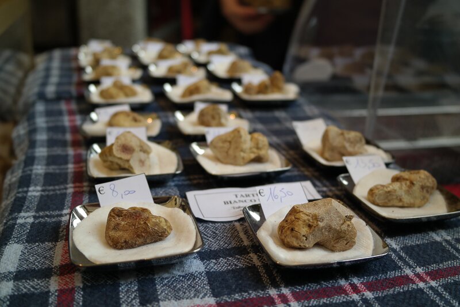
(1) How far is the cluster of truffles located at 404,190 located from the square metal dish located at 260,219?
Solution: 87 millimetres
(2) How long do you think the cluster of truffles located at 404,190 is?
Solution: 40 millimetres
